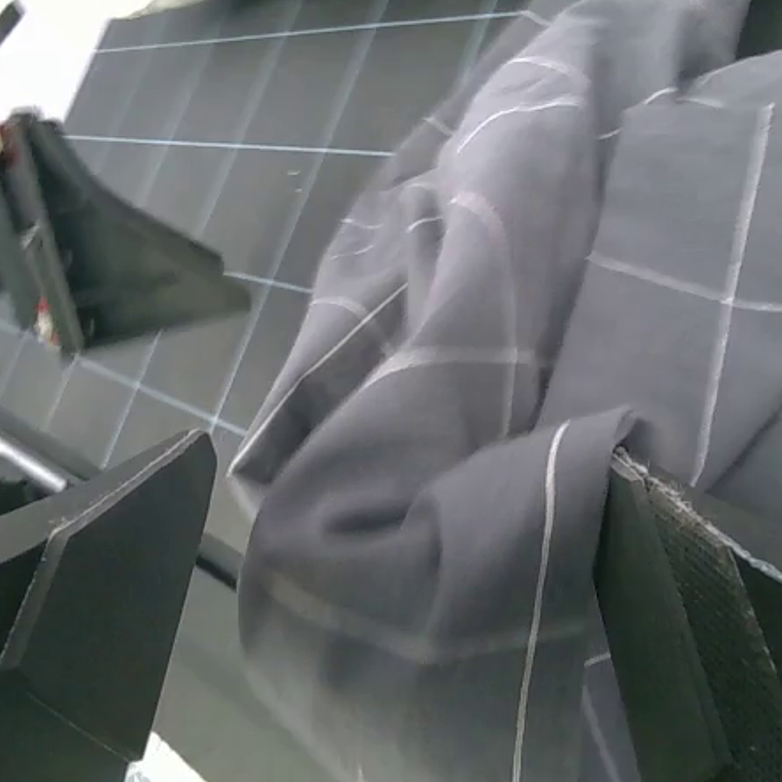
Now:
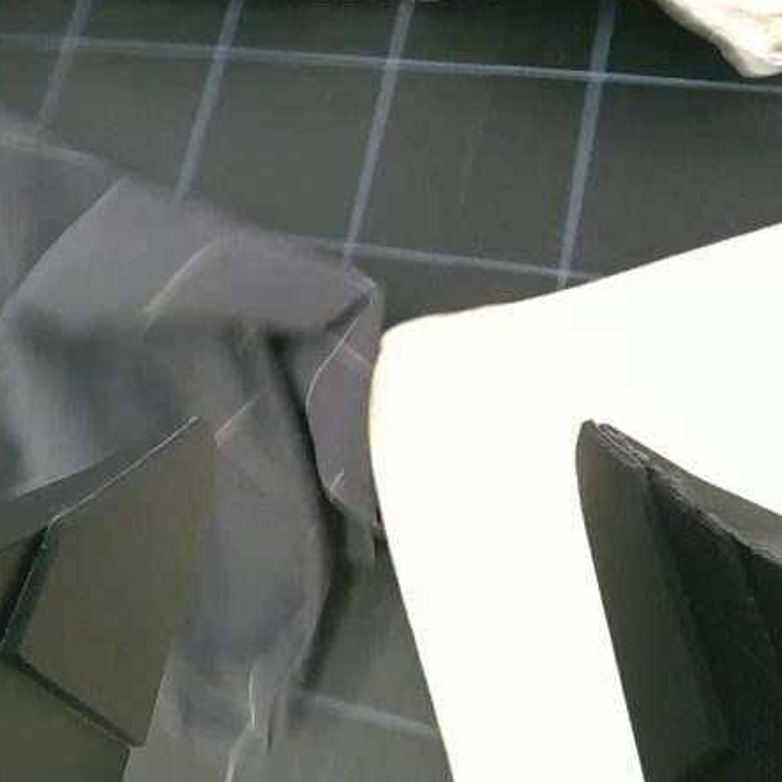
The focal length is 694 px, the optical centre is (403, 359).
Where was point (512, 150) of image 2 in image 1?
hidden
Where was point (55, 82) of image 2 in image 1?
[273, 61]
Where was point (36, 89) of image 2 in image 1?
[261, 68]
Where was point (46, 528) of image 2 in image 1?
on the gripper
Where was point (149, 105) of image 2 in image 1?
[324, 69]
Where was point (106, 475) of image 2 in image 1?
on the gripper
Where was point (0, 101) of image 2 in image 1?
[241, 79]
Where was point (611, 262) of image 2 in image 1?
hidden
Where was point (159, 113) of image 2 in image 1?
[329, 75]
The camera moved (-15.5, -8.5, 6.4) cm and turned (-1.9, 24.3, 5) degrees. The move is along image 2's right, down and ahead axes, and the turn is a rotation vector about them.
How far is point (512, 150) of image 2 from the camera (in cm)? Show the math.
In image 1: hidden, so can't triangulate
Depth: about 35.4 cm
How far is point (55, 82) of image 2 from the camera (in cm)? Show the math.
In image 1: (273, 61)
Lens distortion: small
Without the rotation = (273, 61) rotated by (1.9, -24.3, -5) degrees = (-123, -3)
Disparity in x = -123 - 55 = -178 px
Pixels from centre = -123 - 403 = -526 px
Depth = (focal length * move right - pixels from centre * move ahead) / disparity = (694 * (-15.5) - (-526) * 6.4) / (-178) = (-10757 - (-3366.4)) / (-178) = -7390.6 / (-178) = 41.5 cm
